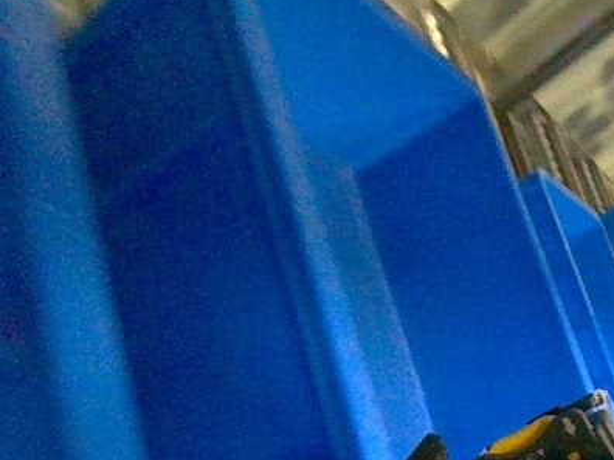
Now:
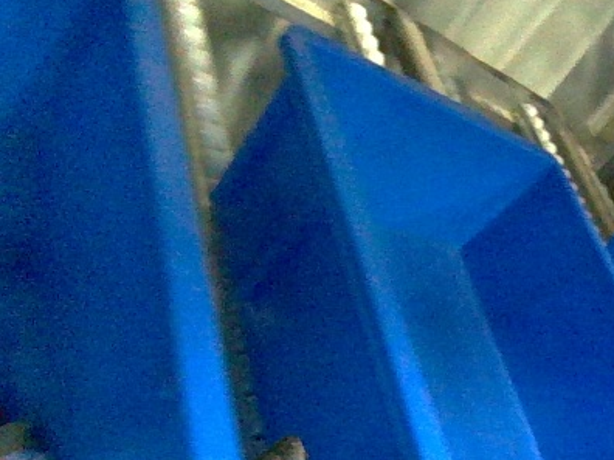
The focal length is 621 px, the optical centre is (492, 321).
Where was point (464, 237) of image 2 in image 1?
[364, 160]
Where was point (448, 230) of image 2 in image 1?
[350, 150]
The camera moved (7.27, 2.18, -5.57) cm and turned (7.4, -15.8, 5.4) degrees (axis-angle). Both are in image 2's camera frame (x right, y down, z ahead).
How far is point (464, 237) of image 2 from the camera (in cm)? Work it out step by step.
Same point in image 1: (364, 160)
Lens distortion: small
Without the rotation = (364, 160) rotated by (-7.4, 15.8, -5.4) degrees = (528, 250)
Disparity in x = 528 − 464 = 64 px
Pixels from centre = 528 − 492 = 36 px
Depth = (focal length × move right − pixels from centre × move ahead) / disparity = (621 × 7.27 − 36 × (-5.57)) / 64 = (4514.67 − (-200.52)) / 64 = 4715.19 / 64 = 73.7 cm
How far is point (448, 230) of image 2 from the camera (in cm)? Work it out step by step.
Same point in image 1: (350, 150)
Lens distortion: small
Without the rotation = (350, 150) rotated by (-7.4, 15.8, -5.4) degrees = (514, 243)
Disparity in x = 514 − 448 = 66 px
Pixels from centre = 514 − 492 = 22 px
Depth = (focal length × move right − pixels from centre × move ahead) / disparity = (621 × 7.27 − 22 × (-5.57)) / 66 = (4514.67 − (-122.54)) / 66 = 4637.21 / 66 = 70.3 cm
